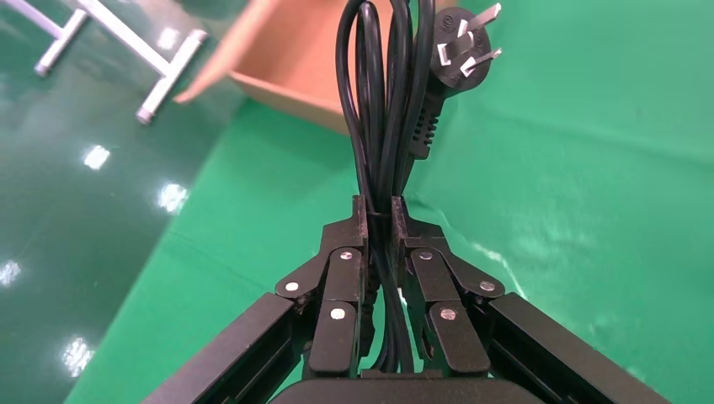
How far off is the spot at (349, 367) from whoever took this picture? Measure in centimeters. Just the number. 8.0
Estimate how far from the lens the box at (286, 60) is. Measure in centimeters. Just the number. 46.2
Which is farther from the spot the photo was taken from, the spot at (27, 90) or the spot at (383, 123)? spot at (27, 90)
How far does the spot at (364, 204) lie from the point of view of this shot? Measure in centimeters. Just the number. 16.0
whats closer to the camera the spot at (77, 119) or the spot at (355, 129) spot at (355, 129)
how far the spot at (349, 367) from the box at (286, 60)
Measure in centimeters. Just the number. 45.0
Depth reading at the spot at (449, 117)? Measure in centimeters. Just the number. 37.9
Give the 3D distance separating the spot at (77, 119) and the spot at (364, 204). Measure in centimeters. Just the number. 214.8
